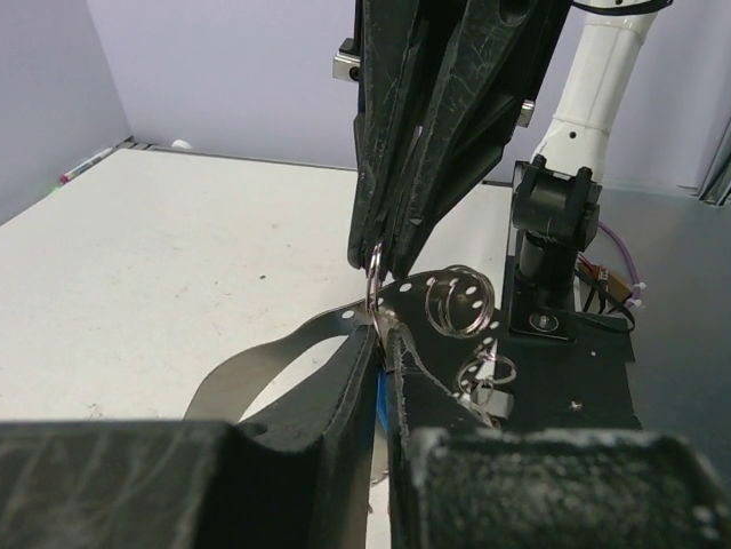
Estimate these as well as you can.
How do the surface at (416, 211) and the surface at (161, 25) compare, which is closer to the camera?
surface at (416, 211)
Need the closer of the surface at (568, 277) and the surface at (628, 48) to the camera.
surface at (628, 48)
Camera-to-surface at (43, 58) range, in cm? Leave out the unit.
80.6
